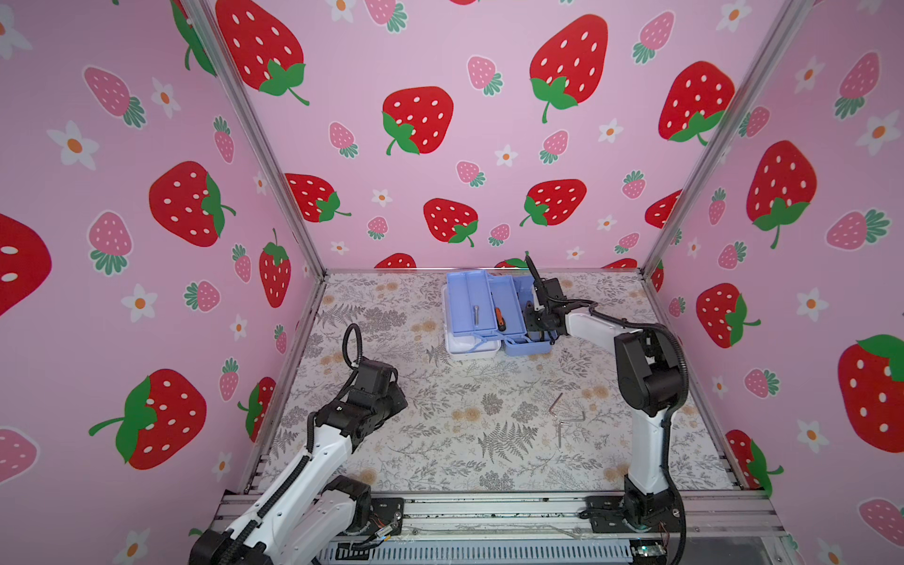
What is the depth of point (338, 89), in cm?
82.9
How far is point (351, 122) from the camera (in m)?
0.892
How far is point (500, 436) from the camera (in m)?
0.874
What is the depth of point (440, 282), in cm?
121.4
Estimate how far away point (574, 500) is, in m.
0.789
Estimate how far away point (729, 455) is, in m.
0.888
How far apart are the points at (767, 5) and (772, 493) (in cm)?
104.7
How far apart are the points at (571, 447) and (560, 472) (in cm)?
6.7
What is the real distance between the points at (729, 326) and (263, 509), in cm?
106.0
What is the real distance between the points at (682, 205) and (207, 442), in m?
1.363
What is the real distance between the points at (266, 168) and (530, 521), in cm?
110.4
